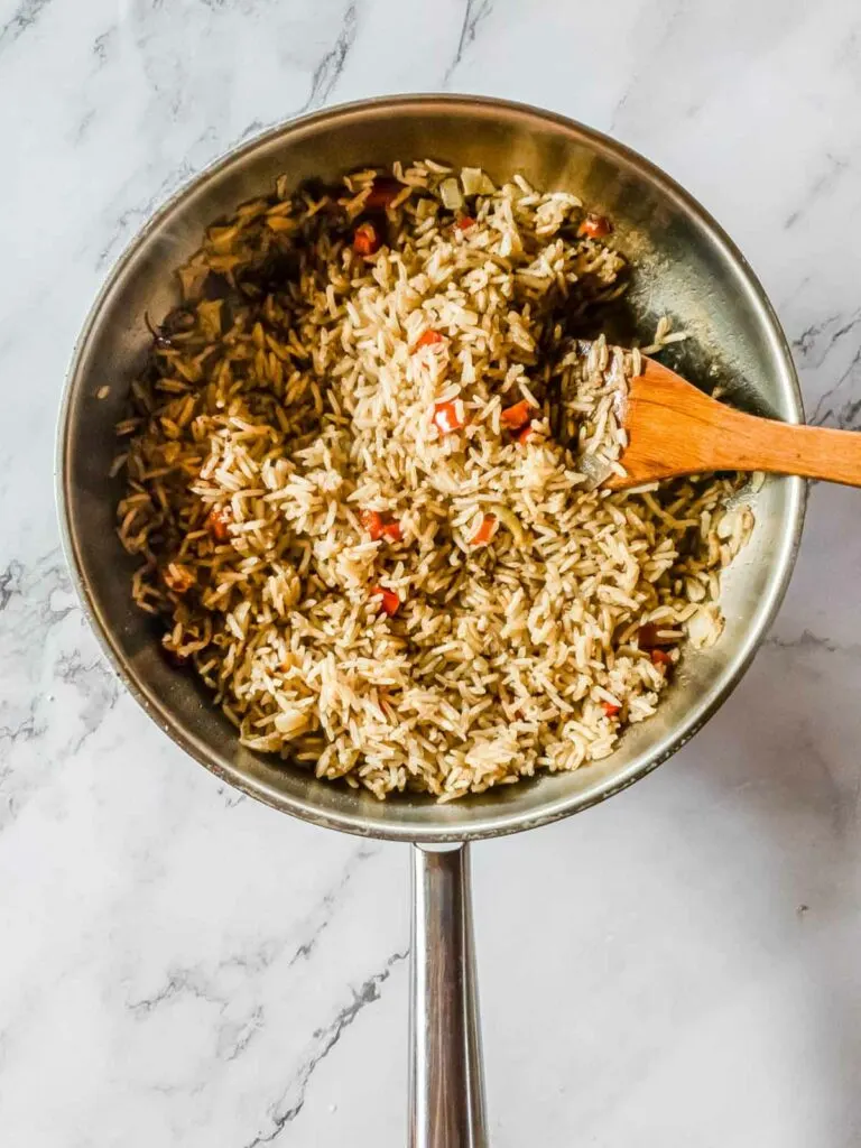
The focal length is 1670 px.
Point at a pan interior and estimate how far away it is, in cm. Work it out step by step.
Pixel: (660, 286)
Edge pixels: (114, 659), (718, 229)
Size in the image = sqrt((718 - 114)^2 + (659 - 229)^2) = 741 px
Physical size: about 27.5 cm
Distance from the camera = focal length * physical size / size in the image = 1670 * 27.5 / 741 = 62.0 cm
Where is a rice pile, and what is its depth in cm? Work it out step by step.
Pixel: (410, 488)
Edge pixels: (281, 181), (538, 768)
Size in the image = sqrt((538 - 281)^2 + (768 - 181)^2) = 641 px
Physical size: about 24.5 cm
Distance from the camera = focal length * physical size / size in the image = 1670 * 24.5 / 641 = 63.8 cm
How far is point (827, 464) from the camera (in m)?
0.600
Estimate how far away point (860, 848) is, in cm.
72.5
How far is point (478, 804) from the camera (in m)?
0.632
